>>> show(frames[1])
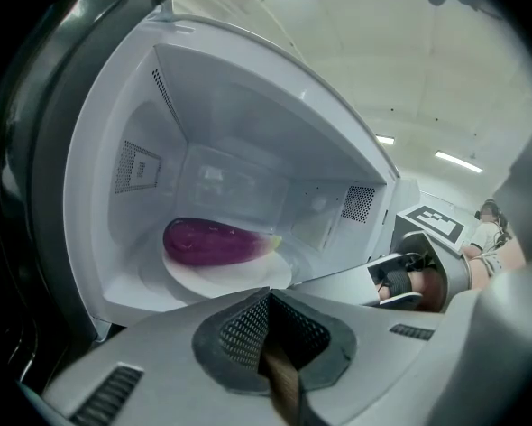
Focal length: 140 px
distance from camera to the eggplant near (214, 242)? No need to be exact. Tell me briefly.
The eggplant near (214, 242) sits about 12 cm away.
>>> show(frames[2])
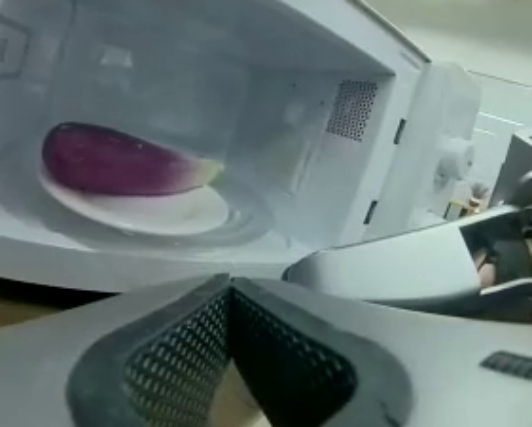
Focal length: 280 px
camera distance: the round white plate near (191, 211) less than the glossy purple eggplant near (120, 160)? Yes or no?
no
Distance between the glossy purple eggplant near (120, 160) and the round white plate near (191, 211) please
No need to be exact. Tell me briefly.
Somewhere around 7 cm.
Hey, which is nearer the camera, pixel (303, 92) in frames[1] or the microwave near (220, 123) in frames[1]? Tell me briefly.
Pixel (303, 92) in frames[1] sits closer.
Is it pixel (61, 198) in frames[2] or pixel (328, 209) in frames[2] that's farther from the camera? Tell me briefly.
Looks like pixel (328, 209) in frames[2].
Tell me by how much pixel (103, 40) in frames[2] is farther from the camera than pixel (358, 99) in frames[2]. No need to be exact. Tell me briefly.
Pixel (103, 40) in frames[2] is farther by 4 cm.
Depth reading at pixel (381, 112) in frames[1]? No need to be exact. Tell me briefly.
Looks like 215 cm.
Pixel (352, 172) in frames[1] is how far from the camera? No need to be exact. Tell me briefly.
Depth: 17 cm.
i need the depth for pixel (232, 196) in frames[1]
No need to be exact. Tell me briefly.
Roughly 34 cm.
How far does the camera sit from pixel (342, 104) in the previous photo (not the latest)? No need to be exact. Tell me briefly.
Estimated at 9 cm.
